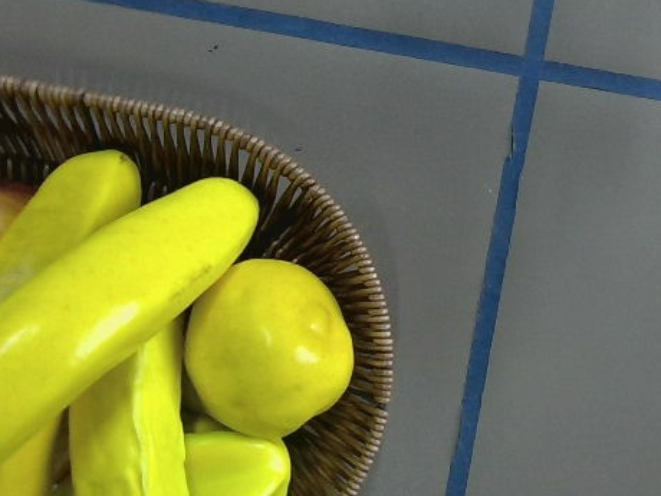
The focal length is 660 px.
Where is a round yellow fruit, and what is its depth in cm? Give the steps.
Pixel: (270, 355)
Endpoints: (197, 393), (335, 300)
Span in the image = √((335 - 197)² + (393 - 300)²) = 166 px
Physical span ≈ 7.0 cm
Distance = focal length · physical span / span in the image = 660 · 7.0 / 166 = 27.8 cm
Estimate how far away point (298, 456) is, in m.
0.329
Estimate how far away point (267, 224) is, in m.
0.324
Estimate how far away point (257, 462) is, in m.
0.285
